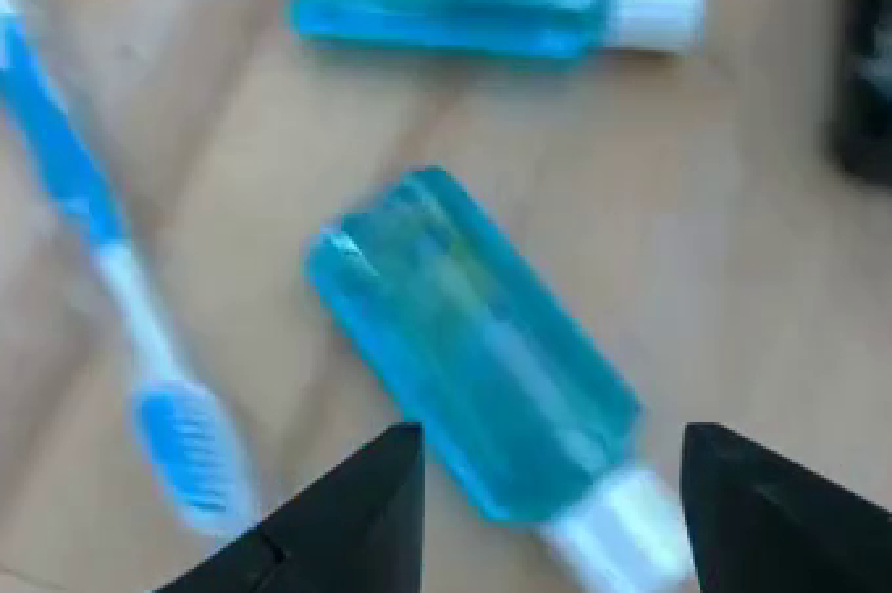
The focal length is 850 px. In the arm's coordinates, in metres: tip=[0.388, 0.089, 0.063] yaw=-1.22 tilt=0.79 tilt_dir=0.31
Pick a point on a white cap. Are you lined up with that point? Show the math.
White cap: pixel (615, 533)
Spot straight below the gripper: (519, 519)
Error right in the image ≈ 0.017 m
Error up in the image ≈ -0.003 m
Image right, in the arm's axes = (cos(yaw), sin(yaw)) = (cos(-1.22), sin(-1.22)) = (0.344, -0.939)
Image up, in the arm's axes = (-sin(yaw), cos(yaw)) = (0.939, 0.344)
Move = error right × image right + error up × image up = 0.017 × (0.344, -0.939) + (-0.003) × (0.939, 0.344) = (0.003, -0.017) m
New position = tip + move = (0.388, 0.089) + (0.003, -0.017) = (0.391, 0.072) m
Length of the move = √(0.003² + (-0.017)²) = 0.017 m
Lined up (within 0.02 m)? 0.017 < 0.02, so yes
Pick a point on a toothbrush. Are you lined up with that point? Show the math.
Toothbrush: pixel (184, 426)
Spot straight below the gripper: (519, 519)
Error right in the image ≈ -0.061 m
Error up in the image ≈ 0.016 m
Image right, in the arm's axes = (cos(yaw), sin(yaw)) = (cos(-1.22), sin(-1.22)) = (0.344, -0.939)
Image up, in the arm's axes = (-sin(yaw), cos(yaw)) = (0.939, 0.344)
Move = error right × image right + error up × image up = -0.061 × (0.344, -0.939) + 0.016 × (0.939, 0.344) = (-0.006, 0.063) m
New position = tip + move = (0.388, 0.089) + (-0.006, 0.063) = (0.382, 0.152) m
Length of the move = √((-0.006)² + 0.063²) = 0.063 m
Lined up (within 0.02 m)? 0.063 ≥ 0.02, so no
